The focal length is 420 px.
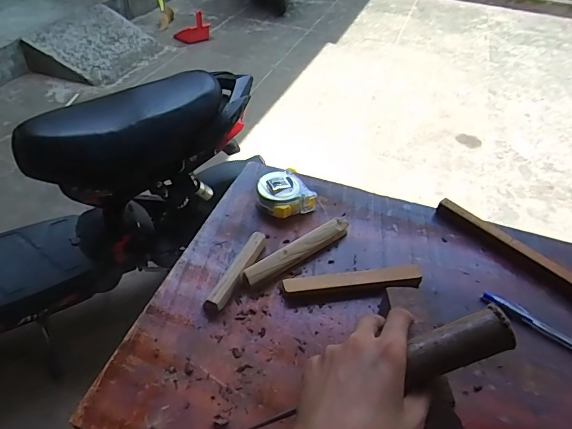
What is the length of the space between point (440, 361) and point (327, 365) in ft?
0.292

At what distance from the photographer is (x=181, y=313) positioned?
0.437 metres

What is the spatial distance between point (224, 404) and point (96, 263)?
1.044 metres

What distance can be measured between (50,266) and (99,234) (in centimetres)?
16.5

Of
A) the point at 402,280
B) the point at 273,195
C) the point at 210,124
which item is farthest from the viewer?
the point at 210,124

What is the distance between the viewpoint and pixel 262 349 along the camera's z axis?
0.409 meters

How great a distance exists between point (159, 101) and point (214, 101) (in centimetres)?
14.2

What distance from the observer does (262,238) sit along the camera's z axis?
49.2 centimetres

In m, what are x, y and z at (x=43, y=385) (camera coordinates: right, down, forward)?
(-0.736, 0.519, 1.262)

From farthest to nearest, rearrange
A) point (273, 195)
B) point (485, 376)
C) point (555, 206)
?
point (555, 206) → point (273, 195) → point (485, 376)

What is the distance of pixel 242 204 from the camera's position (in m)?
0.560

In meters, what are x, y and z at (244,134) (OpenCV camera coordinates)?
(-0.264, -0.503, 2.629)

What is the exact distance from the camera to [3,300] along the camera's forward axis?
118.7cm

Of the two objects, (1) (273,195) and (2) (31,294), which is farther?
(2) (31,294)

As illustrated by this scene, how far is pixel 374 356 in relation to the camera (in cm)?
29.2

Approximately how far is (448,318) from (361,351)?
19.3cm

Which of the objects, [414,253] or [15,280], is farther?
[15,280]

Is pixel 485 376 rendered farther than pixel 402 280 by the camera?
No

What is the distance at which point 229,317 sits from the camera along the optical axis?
432 millimetres

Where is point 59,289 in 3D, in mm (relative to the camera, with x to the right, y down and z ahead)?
(-673, 224, 1234)

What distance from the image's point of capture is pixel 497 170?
2.552 metres

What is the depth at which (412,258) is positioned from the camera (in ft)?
1.649

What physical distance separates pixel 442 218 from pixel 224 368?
13.43 inches
